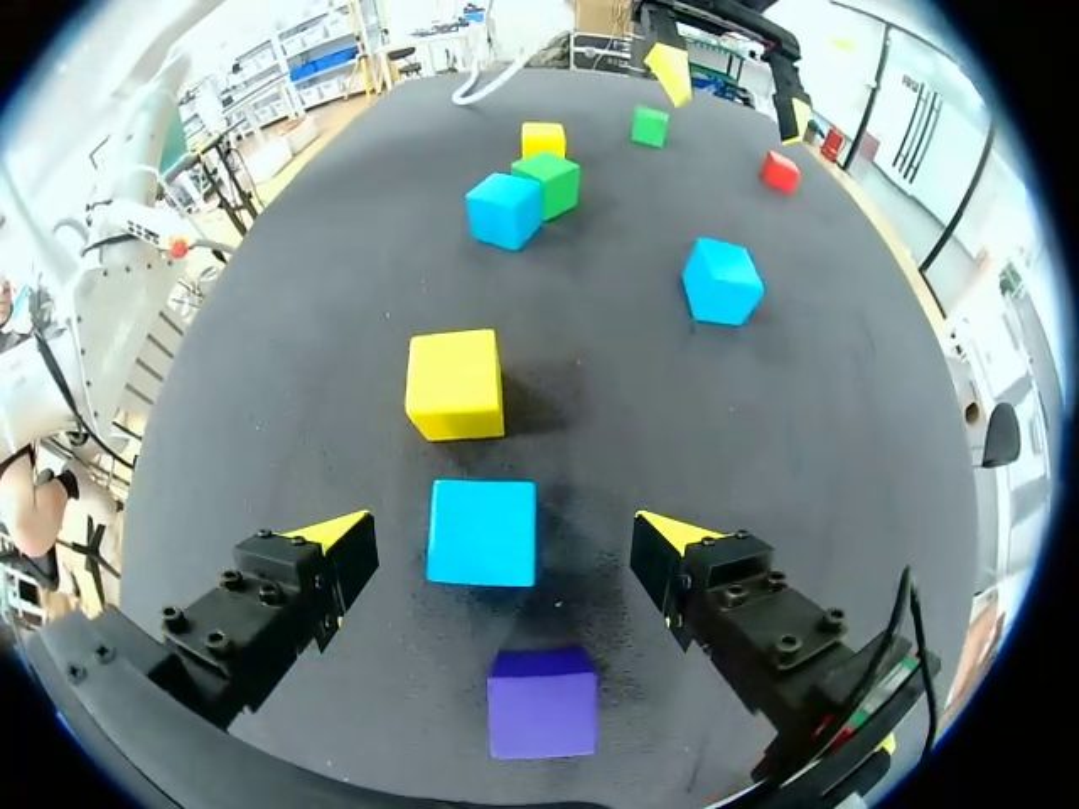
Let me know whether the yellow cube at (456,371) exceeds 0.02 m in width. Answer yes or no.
yes
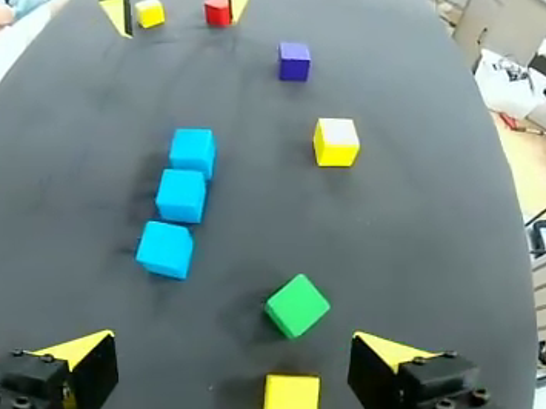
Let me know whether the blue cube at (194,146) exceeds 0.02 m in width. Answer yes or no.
yes
